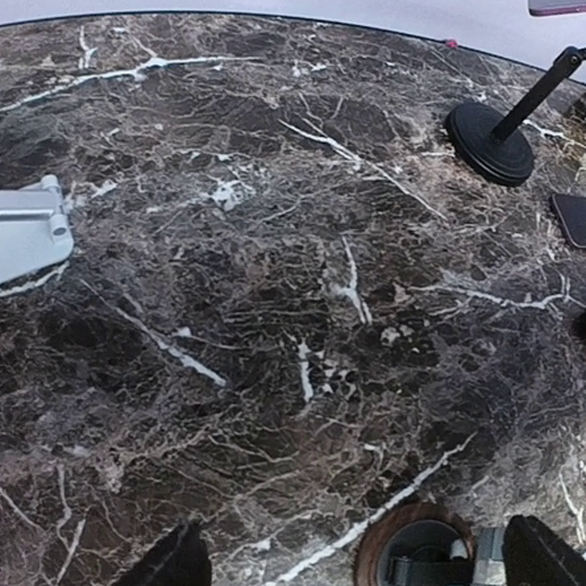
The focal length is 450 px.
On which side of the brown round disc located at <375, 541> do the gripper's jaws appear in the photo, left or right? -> left
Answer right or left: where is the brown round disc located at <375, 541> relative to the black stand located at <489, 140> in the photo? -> left
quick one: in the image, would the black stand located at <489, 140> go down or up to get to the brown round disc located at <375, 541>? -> down
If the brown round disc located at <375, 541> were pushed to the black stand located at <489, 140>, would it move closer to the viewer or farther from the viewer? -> farther
